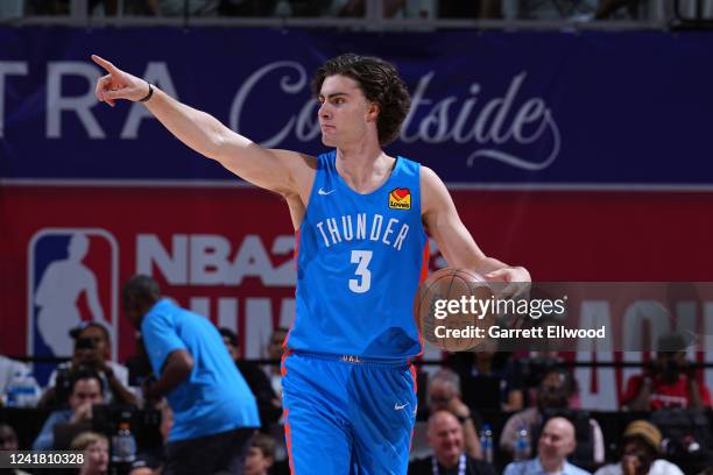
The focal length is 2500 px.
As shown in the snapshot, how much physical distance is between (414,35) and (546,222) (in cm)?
186

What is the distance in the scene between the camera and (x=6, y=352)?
19.8 meters

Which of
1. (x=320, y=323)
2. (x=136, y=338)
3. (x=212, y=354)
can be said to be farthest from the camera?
(x=136, y=338)

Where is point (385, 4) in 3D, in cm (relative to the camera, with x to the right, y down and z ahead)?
(24, -195, 2088)

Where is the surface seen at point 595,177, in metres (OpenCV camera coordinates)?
(1.95, -0.49, 20.34)

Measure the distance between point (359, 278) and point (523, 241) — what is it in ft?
35.5

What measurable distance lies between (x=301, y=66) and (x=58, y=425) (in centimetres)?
499

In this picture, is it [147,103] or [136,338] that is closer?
[147,103]

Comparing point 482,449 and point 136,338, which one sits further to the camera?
point 136,338

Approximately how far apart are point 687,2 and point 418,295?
11.8 metres

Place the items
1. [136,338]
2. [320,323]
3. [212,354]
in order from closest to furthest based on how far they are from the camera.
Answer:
[320,323] → [212,354] → [136,338]

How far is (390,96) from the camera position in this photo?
1005 centimetres

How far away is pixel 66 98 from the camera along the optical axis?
20.1 metres

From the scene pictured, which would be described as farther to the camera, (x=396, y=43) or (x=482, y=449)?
(x=396, y=43)

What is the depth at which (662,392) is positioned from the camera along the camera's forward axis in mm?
18524

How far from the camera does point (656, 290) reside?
19.8 m

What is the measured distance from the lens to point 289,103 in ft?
66.7

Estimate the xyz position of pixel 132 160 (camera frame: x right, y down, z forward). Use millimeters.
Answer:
(-1814, -627, 20242)

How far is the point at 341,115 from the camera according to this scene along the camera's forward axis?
32.2 feet

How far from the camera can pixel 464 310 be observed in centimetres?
943

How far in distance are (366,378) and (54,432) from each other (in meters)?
7.20

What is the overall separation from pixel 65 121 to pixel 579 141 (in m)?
4.16

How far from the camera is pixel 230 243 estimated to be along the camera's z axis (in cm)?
2016
